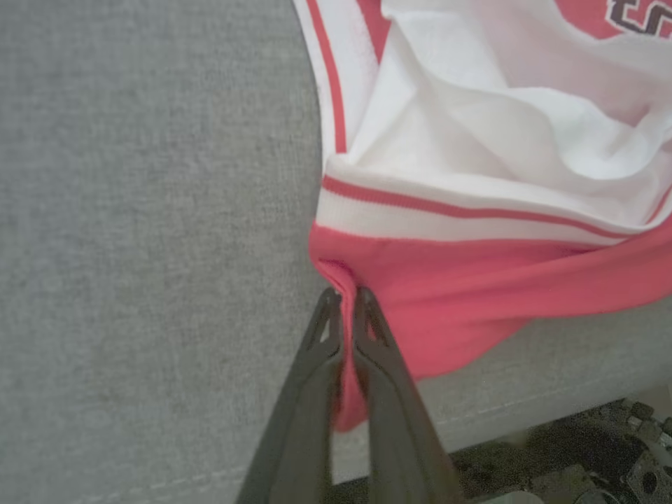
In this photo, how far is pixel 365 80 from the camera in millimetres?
120

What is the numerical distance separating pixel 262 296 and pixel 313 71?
0.078m

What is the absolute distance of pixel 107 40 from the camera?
0.107 m

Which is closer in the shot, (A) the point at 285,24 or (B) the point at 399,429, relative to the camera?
(B) the point at 399,429

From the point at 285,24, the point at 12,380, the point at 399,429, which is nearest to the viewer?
the point at 399,429

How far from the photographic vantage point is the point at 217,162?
110 mm

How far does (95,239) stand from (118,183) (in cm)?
1.8

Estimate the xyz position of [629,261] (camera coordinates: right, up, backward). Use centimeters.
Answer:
(11.0, -0.3, -12.1)

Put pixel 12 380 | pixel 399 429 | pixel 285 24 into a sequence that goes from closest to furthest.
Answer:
pixel 399 429 < pixel 12 380 < pixel 285 24

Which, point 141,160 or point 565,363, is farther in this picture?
point 565,363

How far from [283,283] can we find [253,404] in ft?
0.133

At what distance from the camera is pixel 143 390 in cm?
10.2

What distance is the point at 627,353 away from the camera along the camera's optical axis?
0.480 ft

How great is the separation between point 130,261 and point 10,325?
3.7cm

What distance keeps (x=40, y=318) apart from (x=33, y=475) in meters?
0.047

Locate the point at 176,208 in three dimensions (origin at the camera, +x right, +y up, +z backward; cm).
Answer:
(-4.9, 1.3, -10.6)

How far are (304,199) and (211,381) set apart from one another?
0.065m

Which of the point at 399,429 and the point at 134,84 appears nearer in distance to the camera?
the point at 399,429

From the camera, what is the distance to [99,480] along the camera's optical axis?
0.099 meters

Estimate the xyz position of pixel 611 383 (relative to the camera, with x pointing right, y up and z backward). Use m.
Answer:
(0.124, -0.059, -0.144)

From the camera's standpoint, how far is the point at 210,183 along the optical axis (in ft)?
0.357

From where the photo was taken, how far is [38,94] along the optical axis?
0.101 metres

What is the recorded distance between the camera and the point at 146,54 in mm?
109
